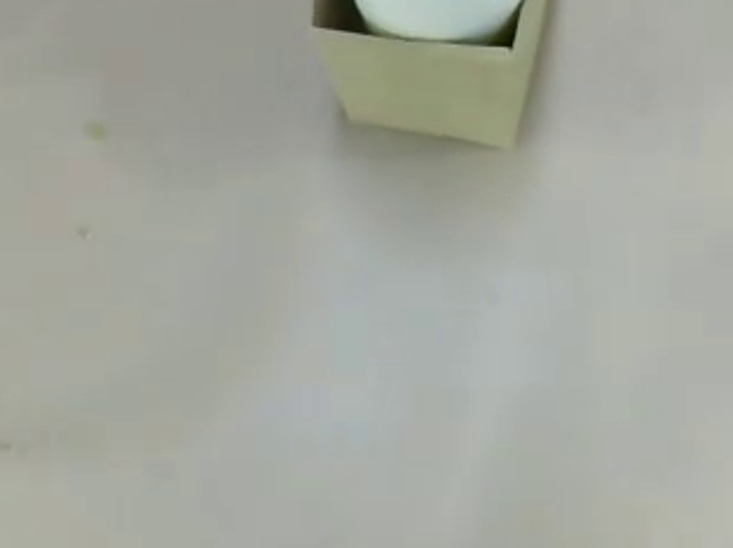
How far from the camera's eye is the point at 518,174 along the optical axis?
1.310 feet

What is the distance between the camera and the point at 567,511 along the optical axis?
0.36 meters

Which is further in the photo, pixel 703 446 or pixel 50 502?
pixel 50 502

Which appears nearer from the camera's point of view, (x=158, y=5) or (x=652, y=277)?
(x=652, y=277)

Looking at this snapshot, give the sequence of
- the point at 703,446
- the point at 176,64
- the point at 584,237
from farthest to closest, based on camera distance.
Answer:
1. the point at 176,64
2. the point at 584,237
3. the point at 703,446

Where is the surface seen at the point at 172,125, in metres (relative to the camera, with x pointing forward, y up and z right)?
(0.430, 0.079, -0.099)

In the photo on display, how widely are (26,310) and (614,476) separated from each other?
0.30 metres

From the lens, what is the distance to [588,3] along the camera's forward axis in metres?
0.41

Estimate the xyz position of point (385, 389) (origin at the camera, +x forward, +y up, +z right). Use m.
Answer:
(0.385, -0.052, 0.009)

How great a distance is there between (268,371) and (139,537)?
0.336 ft

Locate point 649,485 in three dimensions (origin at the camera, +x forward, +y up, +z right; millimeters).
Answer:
(359, -91, 129)

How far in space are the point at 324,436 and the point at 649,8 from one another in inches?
10.69

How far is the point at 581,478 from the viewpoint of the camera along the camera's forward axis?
364 millimetres

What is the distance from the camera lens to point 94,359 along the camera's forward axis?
407 millimetres

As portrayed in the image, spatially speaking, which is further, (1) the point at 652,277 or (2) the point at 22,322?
(2) the point at 22,322

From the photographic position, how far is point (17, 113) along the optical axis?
17.55 inches

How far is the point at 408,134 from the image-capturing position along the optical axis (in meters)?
0.41

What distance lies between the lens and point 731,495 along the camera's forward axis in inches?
13.90

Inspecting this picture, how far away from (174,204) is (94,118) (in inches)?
2.84

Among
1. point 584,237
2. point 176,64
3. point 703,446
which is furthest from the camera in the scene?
point 176,64

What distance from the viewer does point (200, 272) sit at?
409 mm

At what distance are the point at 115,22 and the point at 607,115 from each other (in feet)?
0.88

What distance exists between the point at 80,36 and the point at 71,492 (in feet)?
0.83
